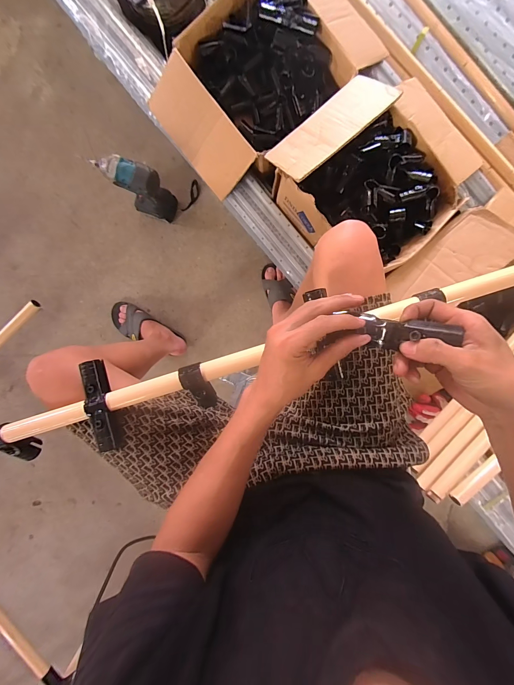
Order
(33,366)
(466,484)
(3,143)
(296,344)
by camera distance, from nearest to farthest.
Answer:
(296,344) < (33,366) < (466,484) < (3,143)

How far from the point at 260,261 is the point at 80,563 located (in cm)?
112.5

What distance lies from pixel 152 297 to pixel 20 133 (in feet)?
2.078

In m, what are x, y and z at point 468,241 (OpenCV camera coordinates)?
(0.467, -0.224, 0.659)

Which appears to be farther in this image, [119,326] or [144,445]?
[119,326]

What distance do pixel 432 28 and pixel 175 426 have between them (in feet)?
3.659

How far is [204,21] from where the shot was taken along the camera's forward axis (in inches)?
26.24

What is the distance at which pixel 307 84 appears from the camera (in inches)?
27.52

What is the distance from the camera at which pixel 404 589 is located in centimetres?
26.0

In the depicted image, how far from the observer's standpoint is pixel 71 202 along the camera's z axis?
0.920 m

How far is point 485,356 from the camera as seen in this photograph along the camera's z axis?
10.57 inches

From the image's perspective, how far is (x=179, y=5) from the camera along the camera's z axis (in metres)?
0.761

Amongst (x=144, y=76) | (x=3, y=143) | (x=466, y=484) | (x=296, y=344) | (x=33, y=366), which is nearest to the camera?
(x=296, y=344)

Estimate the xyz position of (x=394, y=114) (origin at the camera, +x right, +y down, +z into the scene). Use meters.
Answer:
(0.306, -0.508, 0.665)

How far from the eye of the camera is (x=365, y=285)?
0.426 m

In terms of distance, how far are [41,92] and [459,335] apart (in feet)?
4.176

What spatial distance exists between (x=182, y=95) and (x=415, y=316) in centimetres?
74.3

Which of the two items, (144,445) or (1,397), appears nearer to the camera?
(144,445)

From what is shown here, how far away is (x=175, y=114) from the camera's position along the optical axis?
0.714 meters

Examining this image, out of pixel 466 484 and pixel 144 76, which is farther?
pixel 144 76

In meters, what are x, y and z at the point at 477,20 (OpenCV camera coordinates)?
(0.547, -0.801, 0.741)

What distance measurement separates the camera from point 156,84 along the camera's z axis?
0.714m

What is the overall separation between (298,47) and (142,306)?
75.9 centimetres
